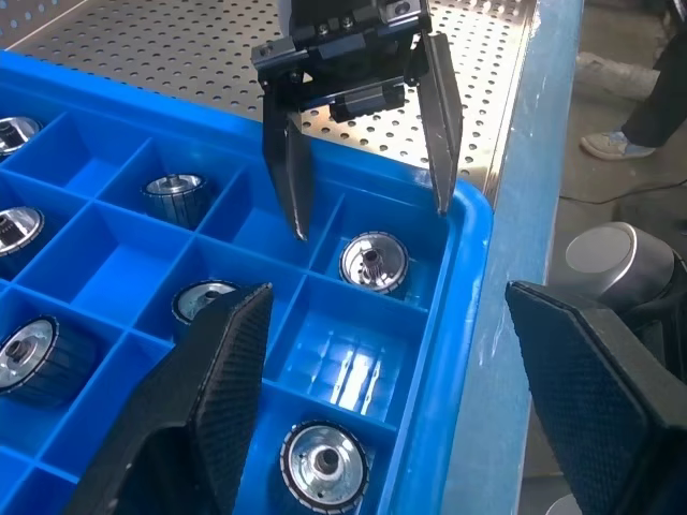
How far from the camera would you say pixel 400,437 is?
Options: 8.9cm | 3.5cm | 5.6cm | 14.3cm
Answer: 14.3cm
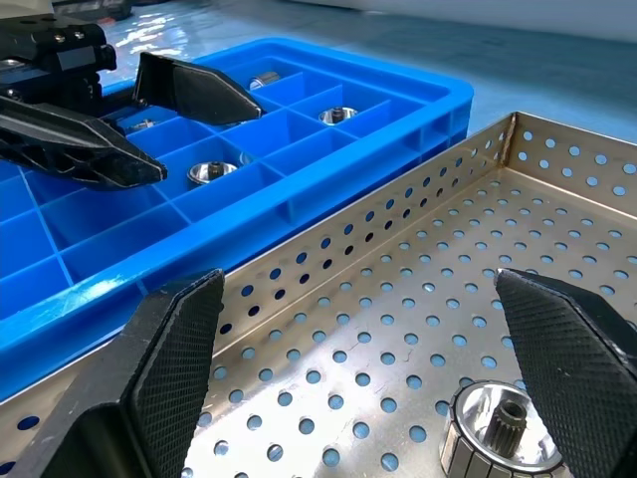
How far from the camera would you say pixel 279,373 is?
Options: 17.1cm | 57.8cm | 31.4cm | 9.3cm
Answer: 17.1cm
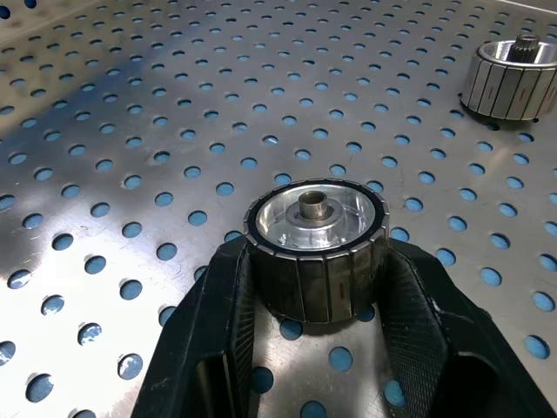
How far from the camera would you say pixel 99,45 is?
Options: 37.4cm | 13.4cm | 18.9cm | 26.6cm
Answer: 18.9cm
